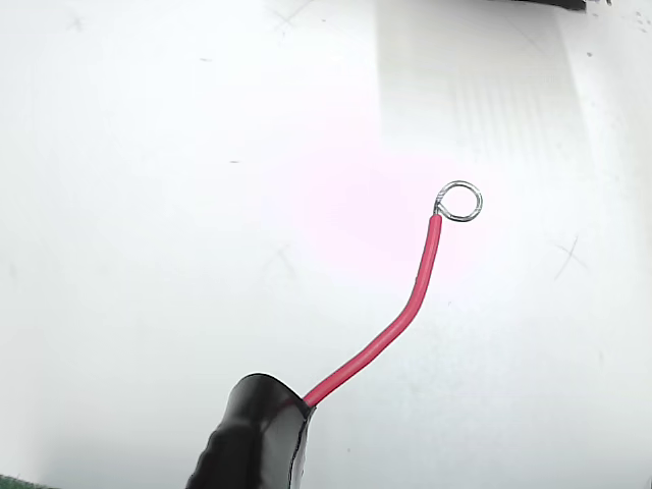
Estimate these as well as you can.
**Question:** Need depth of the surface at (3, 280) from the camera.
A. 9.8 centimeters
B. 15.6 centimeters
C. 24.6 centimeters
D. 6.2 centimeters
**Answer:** C. 24.6 centimeters

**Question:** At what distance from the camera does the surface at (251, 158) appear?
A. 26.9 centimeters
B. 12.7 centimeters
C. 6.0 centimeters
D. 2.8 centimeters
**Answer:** A. 26.9 centimeters

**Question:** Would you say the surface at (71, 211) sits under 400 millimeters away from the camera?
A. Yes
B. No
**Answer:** A. Yes

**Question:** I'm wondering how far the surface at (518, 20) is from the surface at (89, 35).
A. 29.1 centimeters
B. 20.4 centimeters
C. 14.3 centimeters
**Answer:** B. 20.4 centimeters

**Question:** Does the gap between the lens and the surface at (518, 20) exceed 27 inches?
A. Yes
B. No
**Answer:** B. No

